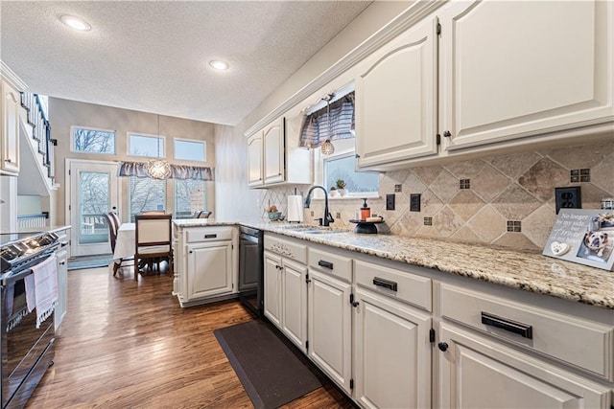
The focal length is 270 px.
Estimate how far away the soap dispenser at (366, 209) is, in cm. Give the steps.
Edge pixels: (365, 198), (365, 220)
Physical span ≈ 17.1 cm
Apparent span = 220 − 198 = 22 px
Distance from the camera = focal length × physical span ÷ apparent span = 270 × 17.1 ÷ 22 = 209.9 cm
